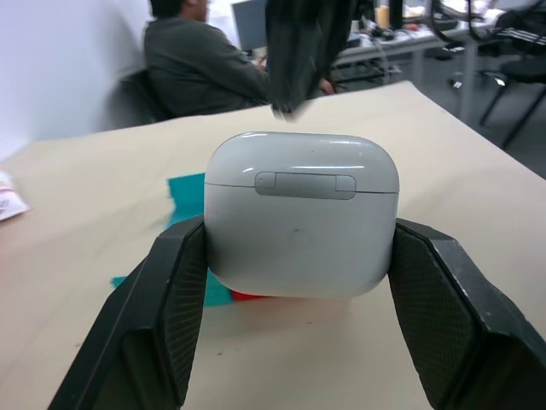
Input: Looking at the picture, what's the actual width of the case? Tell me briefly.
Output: 5.2 centimeters wide.
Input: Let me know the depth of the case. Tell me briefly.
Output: Looks like 8.7 centimeters.
